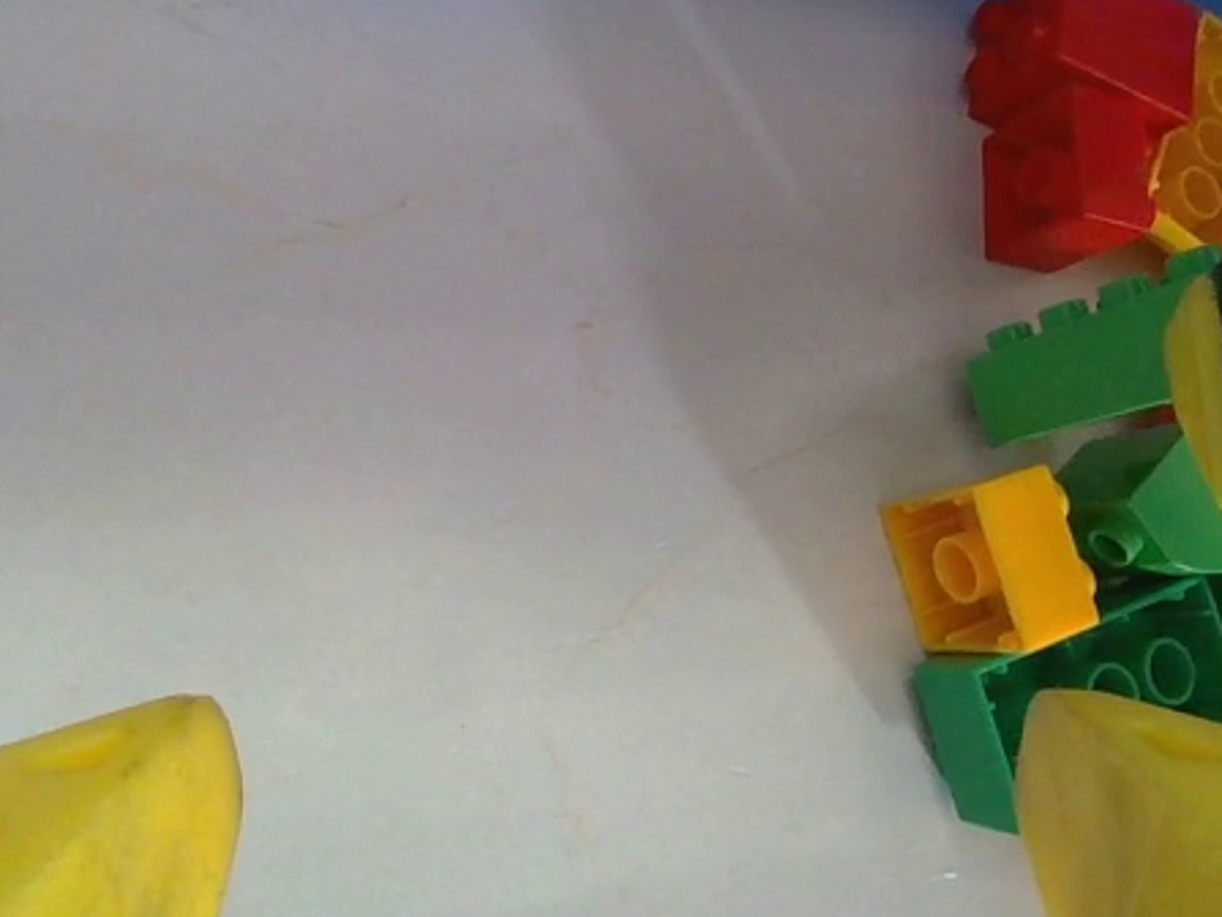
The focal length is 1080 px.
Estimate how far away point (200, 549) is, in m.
0.179
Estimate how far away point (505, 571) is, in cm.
19.6
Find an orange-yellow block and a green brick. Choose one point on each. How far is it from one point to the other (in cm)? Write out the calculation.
Orange-yellow block: at (994, 571), depth ≈ 20.2 cm
Green brick: at (1089, 367), depth ≈ 20.7 cm
Gap across the image ≈ 4.4 cm
Depth gap = 20.7 - 20.2 = 0.5 cm
Total distance = √(gap across the image² + depth gap²) = √(4.4² + 0.5²) = 4.4 cm
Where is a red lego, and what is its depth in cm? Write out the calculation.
Pixel: (1084, 23)
Edges: (973, 34), (1197, 42)
Span in pixels = √((1197 - 973)² + (42 - 34)²) = 224 px
Actual span ≈ 5.0 cm
Depth = focal length · actual span / span in pixels = 1080 · 5.0 / 224 = 24.1 cm
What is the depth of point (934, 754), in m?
0.216
